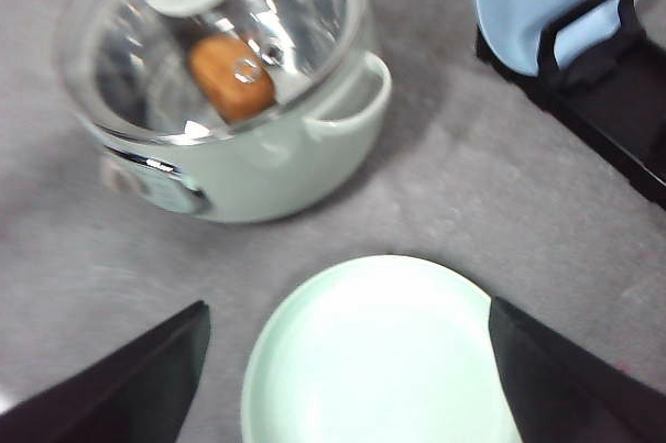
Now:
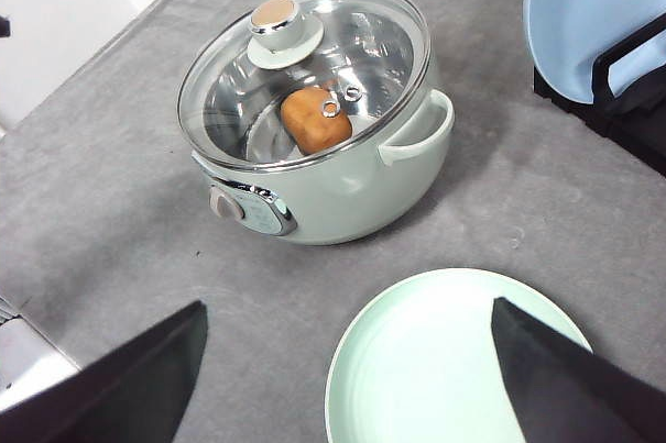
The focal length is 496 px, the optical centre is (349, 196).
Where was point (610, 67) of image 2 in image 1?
[557, 35]
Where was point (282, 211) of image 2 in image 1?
[192, 189]
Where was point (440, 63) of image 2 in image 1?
[376, 17]
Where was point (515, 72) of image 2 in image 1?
[456, 30]
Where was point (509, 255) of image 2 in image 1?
[443, 239]
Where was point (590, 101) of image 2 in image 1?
[535, 74]
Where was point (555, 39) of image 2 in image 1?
[504, 0]
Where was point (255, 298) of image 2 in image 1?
[164, 282]
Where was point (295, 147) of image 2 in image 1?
[208, 106]
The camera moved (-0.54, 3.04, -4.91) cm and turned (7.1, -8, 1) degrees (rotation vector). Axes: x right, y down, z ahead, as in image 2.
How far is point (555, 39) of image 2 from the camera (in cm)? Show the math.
In image 1: (504, 0)
Lens distortion: small
Corrected for the turn = (504, 0) rotated by (-7.1, 8, -1) degrees = (573, 56)
Disparity in x = 573 - 555 = 18 px
Pixels from centre = 573 - 349 = 224 px
Depth = (focal length · move right - pixels from centre · move ahead) / disparity = (496 · (-0.54) - 224 · (-4.91)) / 18 = (-267.84 - (-1099.84)) / 18 = 832 / 18 = 46.2 cm
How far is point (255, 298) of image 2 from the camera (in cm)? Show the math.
In image 1: (164, 282)
Lens distortion: small
Corrected for the turn = (164, 282) rotated by (-7.1, 8, -1) degrees = (237, 345)
Disparity in y = 345 - 298 = 47 px
Pixels from centre = 345 - 196 = 149 px
Depth = (focal length · move down - pixels from centre · move ahead) / disparity = (496 · 3.04 - 149 · (-4.91)) / 47 = (1507.84 - (-731.59)) / 47 = 2239.43 / 47 = 47.6 cm
